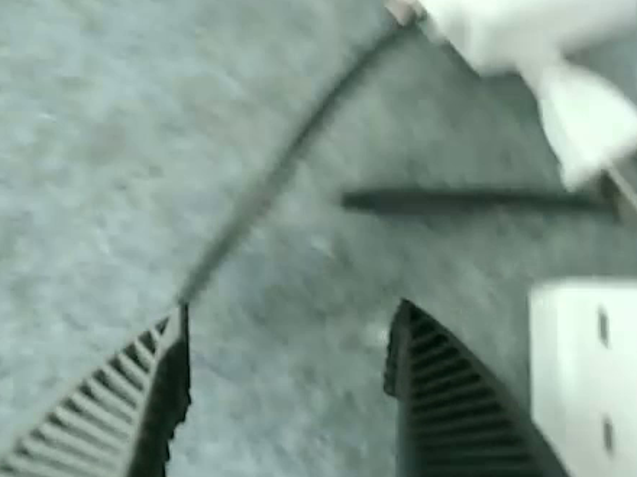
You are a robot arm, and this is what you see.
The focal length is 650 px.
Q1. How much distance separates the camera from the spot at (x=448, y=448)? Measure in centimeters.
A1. Roughly 8.2 cm.

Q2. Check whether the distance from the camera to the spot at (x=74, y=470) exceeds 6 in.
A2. no

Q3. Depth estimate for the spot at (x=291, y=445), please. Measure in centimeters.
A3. It's roughly 16.0 cm from the lens.

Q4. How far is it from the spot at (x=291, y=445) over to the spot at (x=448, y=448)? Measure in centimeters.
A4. About 8.4 cm apart.

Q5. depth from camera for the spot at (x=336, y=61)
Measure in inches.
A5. 6.9 in from the camera.

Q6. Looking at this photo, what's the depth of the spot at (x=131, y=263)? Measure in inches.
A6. It's roughly 6.6 in from the lens.

